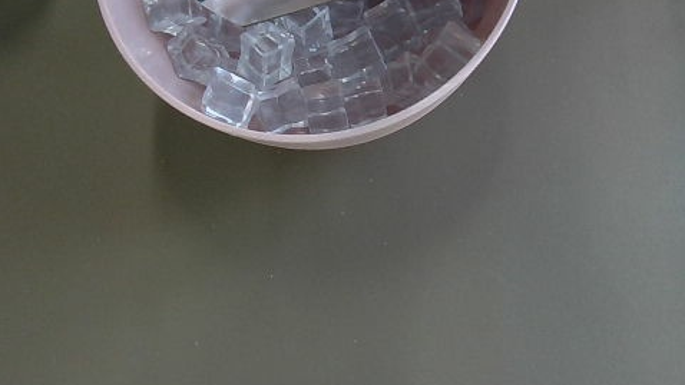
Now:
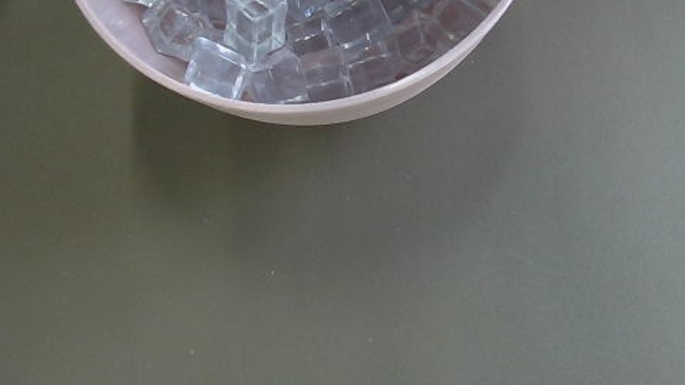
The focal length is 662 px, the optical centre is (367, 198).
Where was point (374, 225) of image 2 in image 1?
[364, 238]
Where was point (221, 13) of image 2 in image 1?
[236, 45]
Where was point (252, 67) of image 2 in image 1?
[260, 96]
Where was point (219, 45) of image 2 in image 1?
[233, 74]
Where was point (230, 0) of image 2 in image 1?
[243, 36]
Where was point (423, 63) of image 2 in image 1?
[412, 99]
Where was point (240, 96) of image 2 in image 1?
[249, 120]
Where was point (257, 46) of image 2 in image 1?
[266, 76]
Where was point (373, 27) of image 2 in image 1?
[369, 65]
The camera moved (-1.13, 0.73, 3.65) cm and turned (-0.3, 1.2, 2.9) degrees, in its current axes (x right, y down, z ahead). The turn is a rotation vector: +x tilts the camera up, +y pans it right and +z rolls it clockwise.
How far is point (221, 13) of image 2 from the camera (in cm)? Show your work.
In image 1: (236, 45)
Lens distortion: small
With the camera's turn undone = (236, 45) rotated by (0.3, -1.2, -2.9) degrees = (214, 48)
Disparity in y = 48 - 13 = 35 px
Pixels from centre = 48 - 198 = -150 px
Depth = (focal length * move down - pixels from centre * move ahead) / disparity = (662 * 0.73 - (-150) * 3.65) / 35 = (483.26 - (-547.5)) / 35 = 1030.76 / 35 = 29.5 cm
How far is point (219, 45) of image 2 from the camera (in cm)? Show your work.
In image 1: (233, 74)
Lens distortion: small
With the camera's turn undone = (233, 74) rotated by (0.3, -1.2, -2.9) degrees = (212, 77)
Disparity in y = 77 - 45 = 32 px
Pixels from centre = 77 - 198 = -121 px
Depth = (focal length * move down - pixels from centre * move ahead) / disparity = (662 * 0.73 - (-121) * 3.65) / 32 = (483.26 - (-441.65)) / 32 = 924.91 / 32 = 28.9 cm
